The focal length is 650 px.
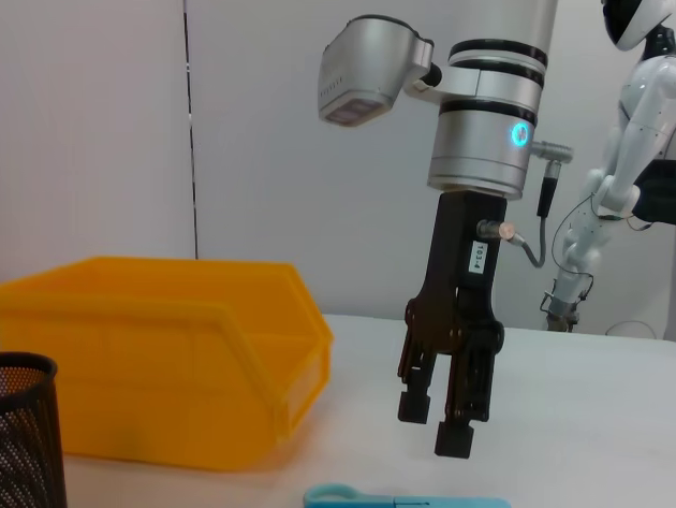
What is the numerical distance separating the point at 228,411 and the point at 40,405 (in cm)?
12.9

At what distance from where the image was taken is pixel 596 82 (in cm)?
199.5

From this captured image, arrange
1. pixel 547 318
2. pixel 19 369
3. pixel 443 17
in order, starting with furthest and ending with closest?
pixel 547 318, pixel 443 17, pixel 19 369

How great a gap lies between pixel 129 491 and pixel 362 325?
41.6 cm

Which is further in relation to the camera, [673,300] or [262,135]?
[673,300]

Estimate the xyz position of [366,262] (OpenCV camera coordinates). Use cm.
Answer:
(3.7, 1.1, 84.6)

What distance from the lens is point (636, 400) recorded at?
0.56 m

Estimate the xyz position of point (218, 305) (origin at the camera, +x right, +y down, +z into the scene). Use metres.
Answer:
(-0.074, 0.032, 0.401)

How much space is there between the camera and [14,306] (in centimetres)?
43.5

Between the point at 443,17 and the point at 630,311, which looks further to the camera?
the point at 630,311

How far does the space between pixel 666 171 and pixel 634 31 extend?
1.362 ft

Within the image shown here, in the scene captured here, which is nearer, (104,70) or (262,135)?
(104,70)

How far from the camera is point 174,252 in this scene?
0.84 meters

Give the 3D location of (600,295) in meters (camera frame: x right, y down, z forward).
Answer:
(0.879, 0.141, 2.217)

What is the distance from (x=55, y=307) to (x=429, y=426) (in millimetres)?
285

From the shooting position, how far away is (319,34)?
2.660 feet

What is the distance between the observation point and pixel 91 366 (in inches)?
17.28

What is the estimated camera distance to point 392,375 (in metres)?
0.62

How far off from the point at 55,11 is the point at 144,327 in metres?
0.35

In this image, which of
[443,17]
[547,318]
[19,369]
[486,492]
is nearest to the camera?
[19,369]

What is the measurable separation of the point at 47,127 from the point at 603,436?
1.767ft

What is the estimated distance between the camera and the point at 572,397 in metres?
0.57

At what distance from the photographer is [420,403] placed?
415mm
